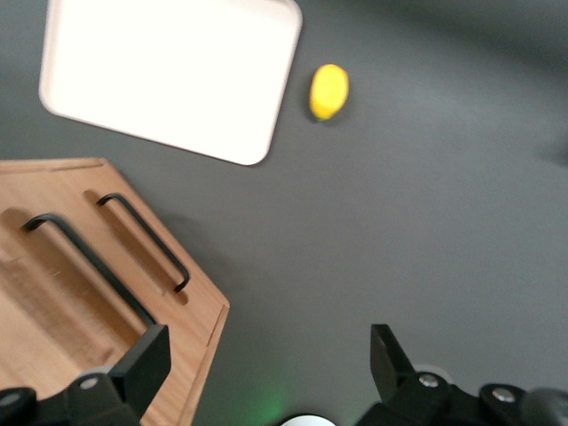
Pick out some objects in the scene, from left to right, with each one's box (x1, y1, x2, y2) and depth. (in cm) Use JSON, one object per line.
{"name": "wooden box", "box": [0, 158, 229, 426], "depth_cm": 30.2}
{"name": "white tray", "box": [39, 0, 302, 165], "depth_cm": 56.0}
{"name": "yellow lemon", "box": [310, 64, 349, 121], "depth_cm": 52.9}

